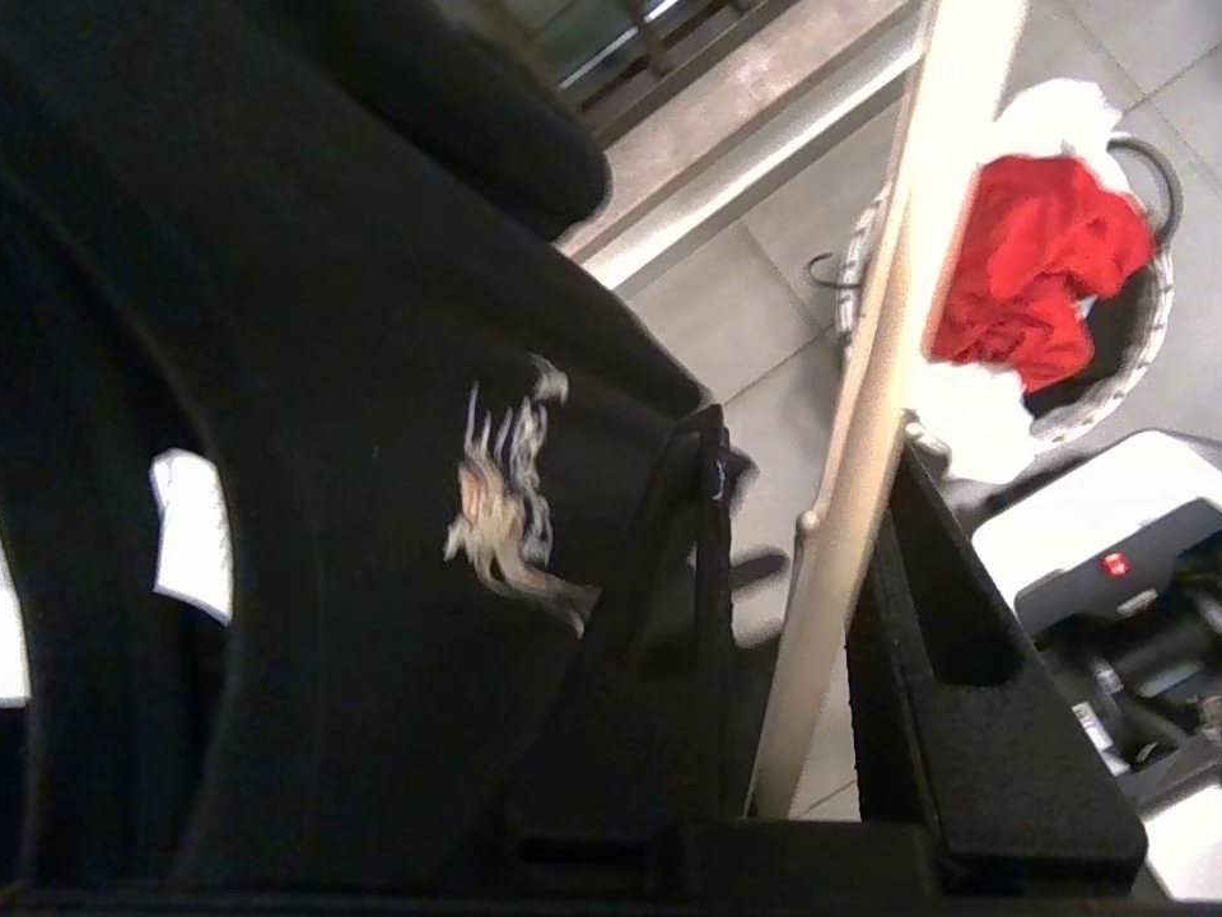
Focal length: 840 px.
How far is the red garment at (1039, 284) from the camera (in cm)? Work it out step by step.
Physical size ≈ 21.4 cm
Edges: (1010, 365), (1083, 165)
Apparent size = sqrt((1083 - 1010)^2 + (365 - 165)^2) = 213 px
Distance = focal length * physical size / apparent size = 840 * 21.4 / 213 = 84.4 cm
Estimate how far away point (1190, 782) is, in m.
0.44
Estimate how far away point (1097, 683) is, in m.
1.00
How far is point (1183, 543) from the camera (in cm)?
97.1
